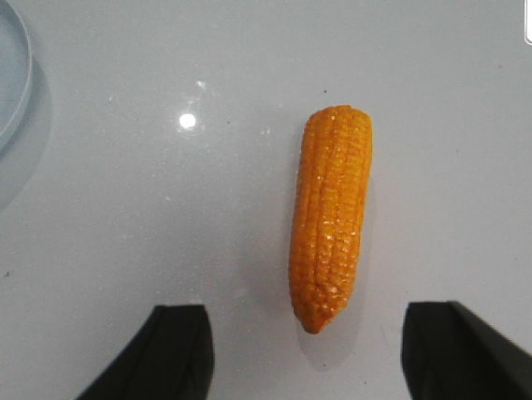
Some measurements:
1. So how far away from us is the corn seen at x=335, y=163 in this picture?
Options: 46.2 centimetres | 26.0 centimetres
26.0 centimetres
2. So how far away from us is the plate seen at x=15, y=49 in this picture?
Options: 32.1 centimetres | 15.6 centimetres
32.1 centimetres
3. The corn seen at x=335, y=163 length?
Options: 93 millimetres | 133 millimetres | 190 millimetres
133 millimetres
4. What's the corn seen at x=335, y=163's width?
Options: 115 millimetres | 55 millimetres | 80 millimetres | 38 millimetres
38 millimetres
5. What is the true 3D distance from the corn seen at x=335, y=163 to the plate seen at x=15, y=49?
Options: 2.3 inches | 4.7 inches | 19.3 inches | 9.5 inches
9.5 inches
